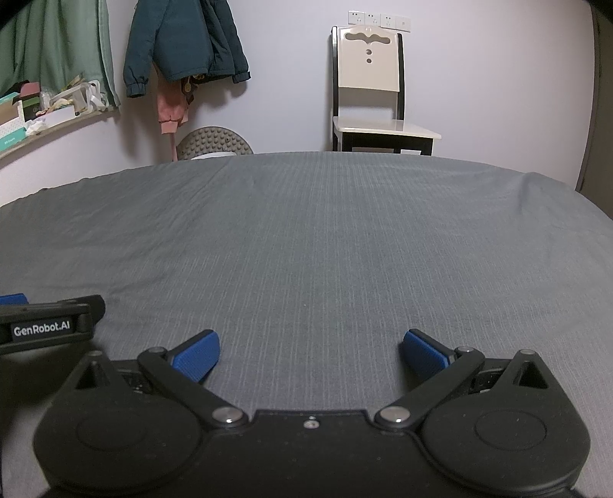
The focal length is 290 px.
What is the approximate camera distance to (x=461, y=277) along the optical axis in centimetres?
18.8

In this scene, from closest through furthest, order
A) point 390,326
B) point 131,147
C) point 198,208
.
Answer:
point 390,326 < point 198,208 < point 131,147

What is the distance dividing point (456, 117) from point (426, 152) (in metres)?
0.625

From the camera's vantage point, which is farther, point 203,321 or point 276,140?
point 276,140

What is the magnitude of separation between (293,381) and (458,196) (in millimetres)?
290

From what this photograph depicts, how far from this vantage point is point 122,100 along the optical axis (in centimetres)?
97.6

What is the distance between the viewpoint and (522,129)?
139.9cm

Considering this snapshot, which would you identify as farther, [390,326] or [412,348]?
[390,326]

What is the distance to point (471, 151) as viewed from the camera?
1.503m

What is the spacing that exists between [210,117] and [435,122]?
1.293 metres

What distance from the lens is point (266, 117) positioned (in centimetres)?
140.3

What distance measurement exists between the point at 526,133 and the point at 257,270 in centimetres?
217.0

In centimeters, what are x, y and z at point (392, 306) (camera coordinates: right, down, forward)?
(4.9, 2.4, 16.7)

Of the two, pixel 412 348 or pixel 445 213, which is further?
pixel 445 213

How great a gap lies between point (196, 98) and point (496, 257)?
163.1 centimetres

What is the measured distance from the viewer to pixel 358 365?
0.135 meters

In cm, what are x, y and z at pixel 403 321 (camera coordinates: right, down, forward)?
(5.3, 3.2, 15.7)

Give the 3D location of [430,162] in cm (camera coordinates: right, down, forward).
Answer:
(18.6, -16.2, 40.3)

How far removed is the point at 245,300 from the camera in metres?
0.171

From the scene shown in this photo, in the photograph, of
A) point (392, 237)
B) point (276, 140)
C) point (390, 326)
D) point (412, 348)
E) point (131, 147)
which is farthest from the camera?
point (276, 140)

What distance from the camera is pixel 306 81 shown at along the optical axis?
1.293 meters

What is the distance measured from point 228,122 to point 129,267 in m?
1.478

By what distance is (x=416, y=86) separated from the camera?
1.292m
